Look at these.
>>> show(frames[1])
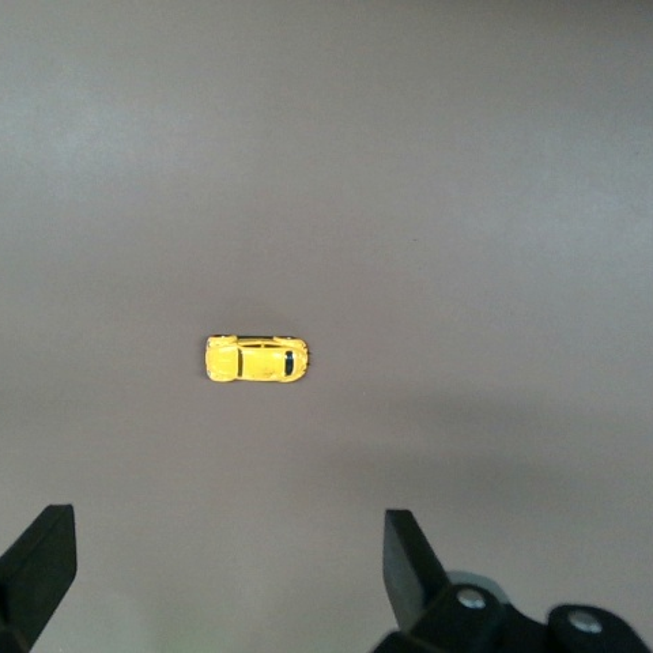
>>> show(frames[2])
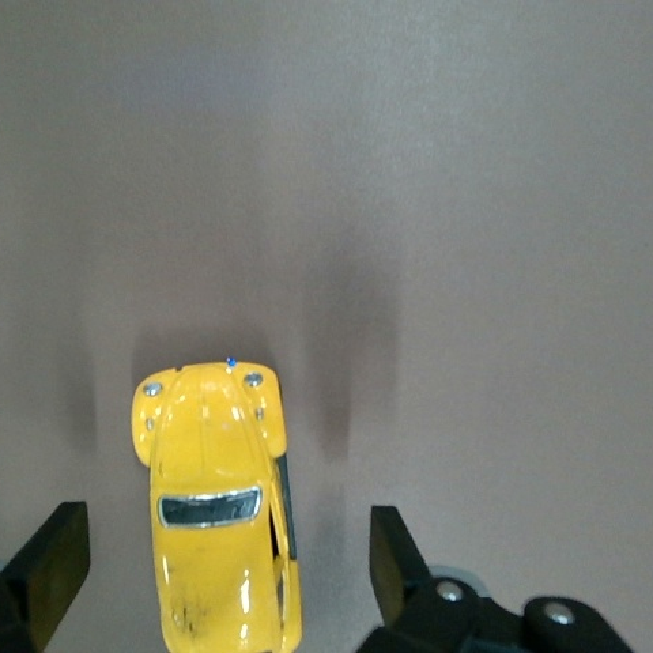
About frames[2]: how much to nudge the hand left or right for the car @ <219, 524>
0.1in left.

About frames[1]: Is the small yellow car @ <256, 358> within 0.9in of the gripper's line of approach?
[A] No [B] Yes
B

